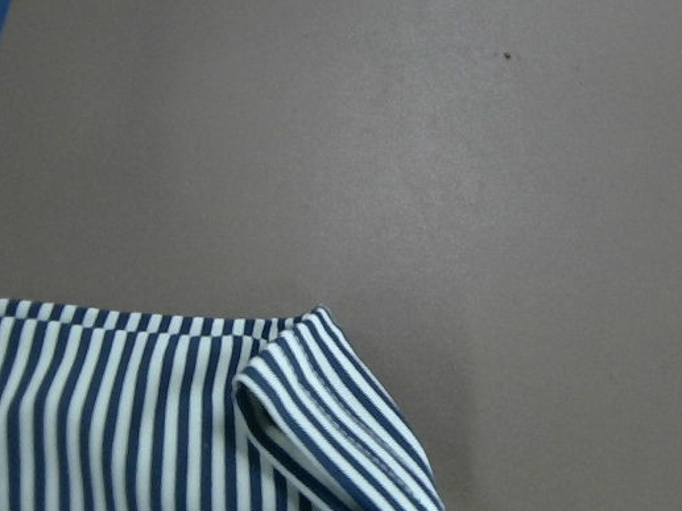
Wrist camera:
Distance of the spot at pixel (314,1) from the lens?
9.2 in
What's the depth of the spot at pixel (326,321) in this frame?
7.6 in
I want to know how far the spot at pixel (326,321) is from the spot at pixel (439,431).
2.0 in
Report the point-to-point distance between the spot at pixel (289,399) and the spot at pixel (314,1).
5.9 in
